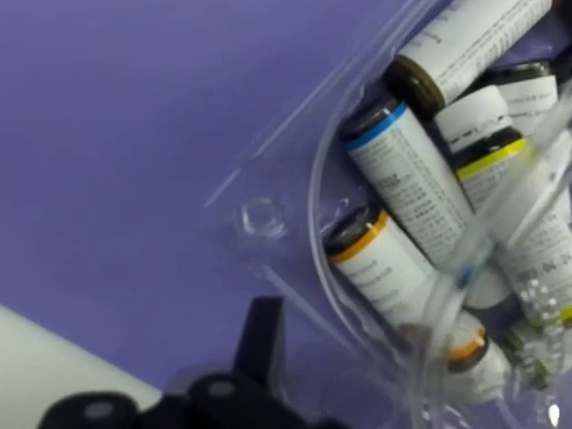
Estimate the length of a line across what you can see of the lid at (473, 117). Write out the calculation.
True size ≈ 2.3 cm
Edge pixels: (440, 134), (506, 102)
Apparent size = √((506 − 440)² + (134 − 102)²) = 73 px
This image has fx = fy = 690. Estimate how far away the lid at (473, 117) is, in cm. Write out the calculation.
Depth = focal length × true size / apparent size = 690 × 2.3 / 73 = 21.7 cm
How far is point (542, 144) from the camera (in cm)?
23.0
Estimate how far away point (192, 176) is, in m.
0.222
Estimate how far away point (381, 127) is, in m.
0.215
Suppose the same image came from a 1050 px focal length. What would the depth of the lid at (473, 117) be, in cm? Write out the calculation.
Depth = focal length × true size / apparent size = 1050 × 2.3 / 73 = 33.1 cm
